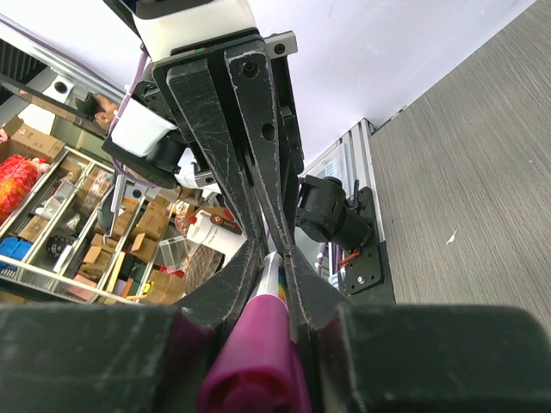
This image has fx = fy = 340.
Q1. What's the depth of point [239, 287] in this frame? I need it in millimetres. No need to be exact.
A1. 91 mm

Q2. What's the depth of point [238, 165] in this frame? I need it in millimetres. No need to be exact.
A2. 182 mm

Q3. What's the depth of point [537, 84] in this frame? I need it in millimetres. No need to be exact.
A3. 434 mm

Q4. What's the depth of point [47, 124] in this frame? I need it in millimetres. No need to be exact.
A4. 3802 mm

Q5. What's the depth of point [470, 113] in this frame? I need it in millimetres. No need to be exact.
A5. 508 mm

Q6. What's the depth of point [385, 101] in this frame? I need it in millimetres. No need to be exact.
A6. 725 mm

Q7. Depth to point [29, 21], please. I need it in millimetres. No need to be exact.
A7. 635 mm

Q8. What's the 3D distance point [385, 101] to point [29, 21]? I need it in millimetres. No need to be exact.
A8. 721 mm

